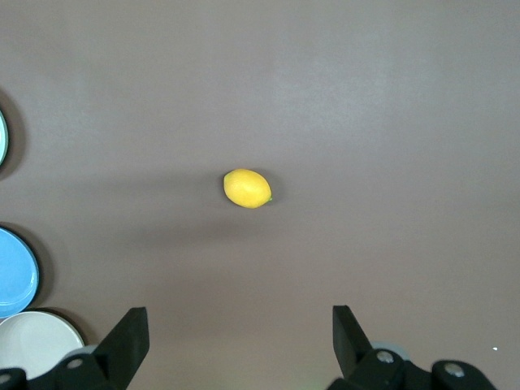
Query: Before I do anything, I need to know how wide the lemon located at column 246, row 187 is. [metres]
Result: 0.079 metres.
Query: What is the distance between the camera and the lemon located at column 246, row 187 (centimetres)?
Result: 53.0 centimetres.
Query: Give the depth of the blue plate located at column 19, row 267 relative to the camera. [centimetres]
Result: 62.7 centimetres.
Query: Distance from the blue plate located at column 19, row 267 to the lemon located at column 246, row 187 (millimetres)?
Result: 499 millimetres.
